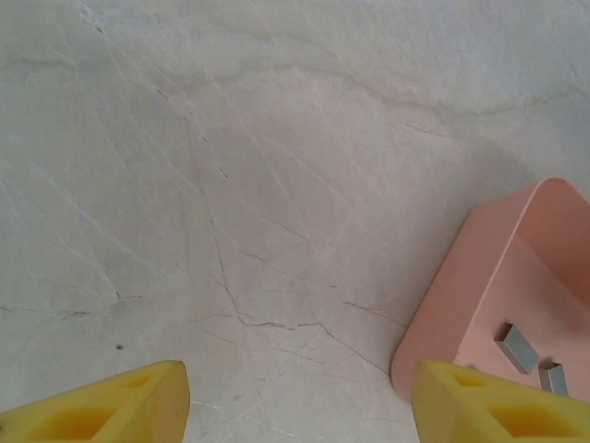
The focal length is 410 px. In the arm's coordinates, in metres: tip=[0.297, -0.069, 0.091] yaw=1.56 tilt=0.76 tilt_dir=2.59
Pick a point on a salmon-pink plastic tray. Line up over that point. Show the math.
Salmon-pink plastic tray: pixel (535, 262)
Spot straight below the gripper: (216, 349)
Offset right in the image ≈ 0.186 m
Offset up in the image ≈ 0.040 m
Image right, in the arm's axes = (cos(yaw), sin(yaw)) = (cos(1.56), sin(1.56)) = (0.011, 1.000)
Image up, in the arm's axes = (-sin(yaw), cos(yaw)) = (-1.000, 0.011)
Move = offset right × image right + offset up × image up = 0.186 × (0.011, 1.000) + 0.040 × (-1.000, 0.011) = (-0.038, 0.186) m
New position = tip + move = (0.297, -0.069) + (-0.038, 0.186) = (0.259, 0.117) m
Length of the move = √((-0.038)² + 0.186²) = 0.190 m
Lined up to begin with (within 0.02 m)? 0.190 ≥ 0.02, so no
